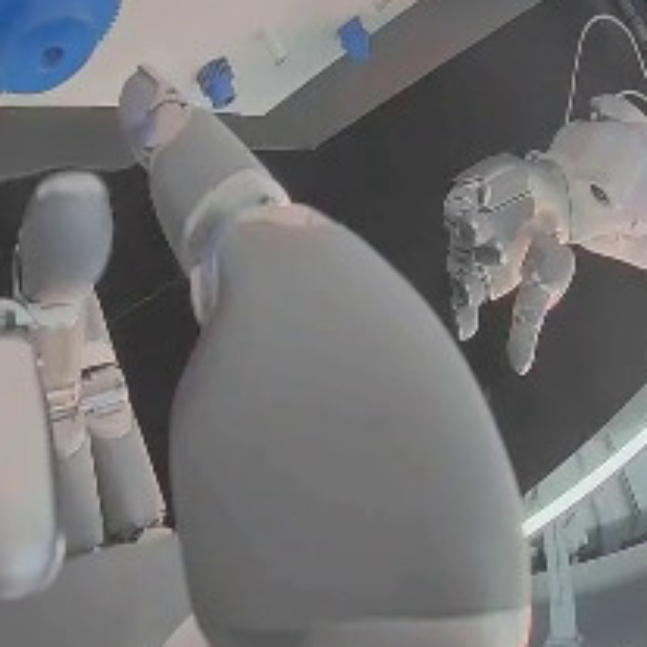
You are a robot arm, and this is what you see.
<question>Tell me the distance from the camera to point x=42, y=101. Reply in plain English.</question>
<answer>15.5 cm or so.</answer>
<question>What's the range from the camera to point x=179, y=1? Reply in plain English.</question>
<answer>Maybe 15.6 cm.</answer>
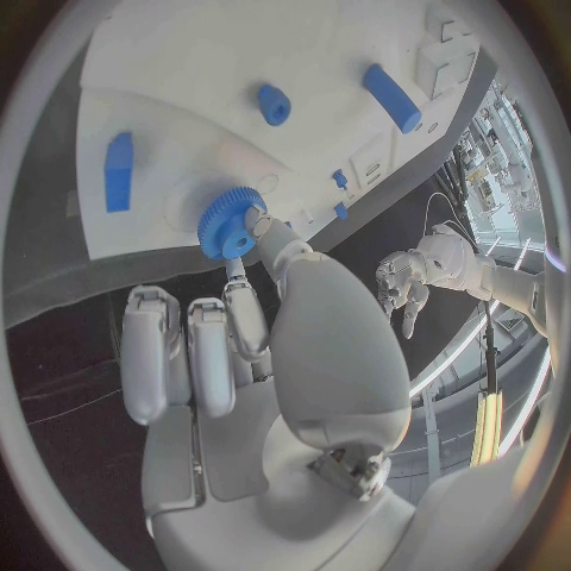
<question>Tell me the distance from the camera to point x=386, y=165. Reply in plain English.</question>
<answer>19.6 cm or so.</answer>
<question>What's the range from the camera to point x=280, y=131? Reply in plain English.</question>
<answer>Maybe 8.2 cm.</answer>
